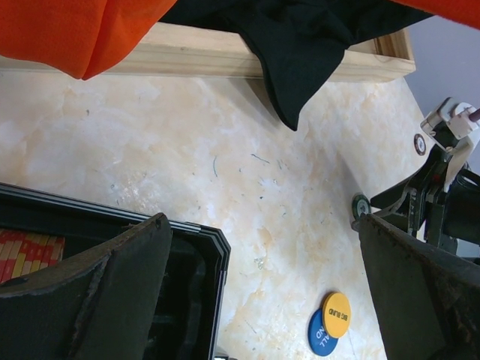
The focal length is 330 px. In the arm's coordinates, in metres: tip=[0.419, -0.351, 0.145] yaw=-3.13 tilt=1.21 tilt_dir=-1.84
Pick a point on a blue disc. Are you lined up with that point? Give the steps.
Blue disc: pixel (323, 343)
Where the gripper would land if it went straight down: (191, 233)
Gap right in the image ≈ 0.187 m
Gap up in the image ≈ -0.100 m
Image right, in the arm's axes = (cos(yaw), sin(yaw)) = (cos(-3.13), sin(-3.13)) = (-1.000, -0.012)
Image up, in the arm's axes = (-sin(yaw), cos(yaw)) = (0.012, -1.000)
Move = gap right · image right + gap up · image up = 0.187 · (-1.000, -0.012) + (-0.100) · (0.012, -1.000) = (-0.188, 0.098) m
Goal = tip + move = (0.419, -0.351) + (-0.188, 0.098) = (0.231, -0.253) m
Length of the move = √((-0.188)² + 0.098²) = 0.212 m
Lined up (within 0.02 m)? 0.212 ≥ 0.02, so no
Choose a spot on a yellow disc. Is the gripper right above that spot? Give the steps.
Yellow disc: pixel (337, 311)
Where the gripper would land if it went straight down: (191, 233)
Gap right in the image ≈ 0.205 m
Gap up in the image ≈ -0.069 m
Image right, in the arm's axes = (cos(yaw), sin(yaw)) = (cos(-3.13), sin(-3.13)) = (-1.000, -0.012)
Image up, in the arm's axes = (-sin(yaw), cos(yaw)) = (0.012, -1.000)
Move = gap right · image right + gap up · image up = 0.205 · (-1.000, -0.012) + (-0.069) · (0.012, -1.000) = (-0.206, 0.067) m
Goal = tip + move = (0.419, -0.351) + (-0.206, 0.067) = (0.213, -0.284) m
Length of the move = √((-0.206)² + 0.067²) = 0.217 m
Lined up (within 0.02 m)? 0.217 ≥ 0.02, so no
